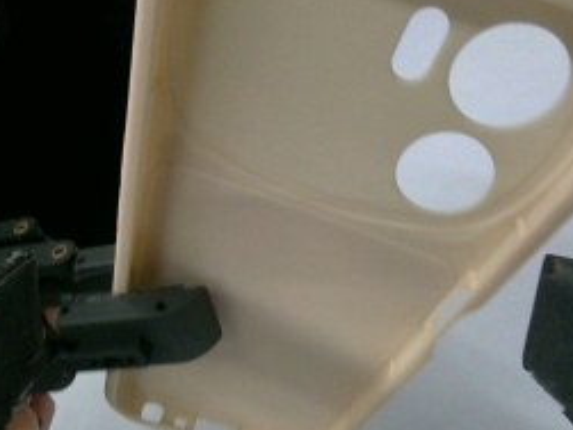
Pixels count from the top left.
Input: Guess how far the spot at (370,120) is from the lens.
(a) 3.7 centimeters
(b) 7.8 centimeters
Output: b
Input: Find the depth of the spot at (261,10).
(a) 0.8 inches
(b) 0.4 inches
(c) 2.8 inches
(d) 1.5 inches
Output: c
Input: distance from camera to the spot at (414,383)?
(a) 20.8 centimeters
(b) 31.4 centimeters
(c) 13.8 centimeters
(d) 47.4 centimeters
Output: a
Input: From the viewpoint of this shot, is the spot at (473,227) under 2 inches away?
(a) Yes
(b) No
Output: b
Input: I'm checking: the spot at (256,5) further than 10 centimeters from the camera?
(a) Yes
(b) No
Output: b
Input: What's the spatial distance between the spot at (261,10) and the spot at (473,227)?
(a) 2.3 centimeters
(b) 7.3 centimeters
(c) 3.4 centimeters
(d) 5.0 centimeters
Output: d
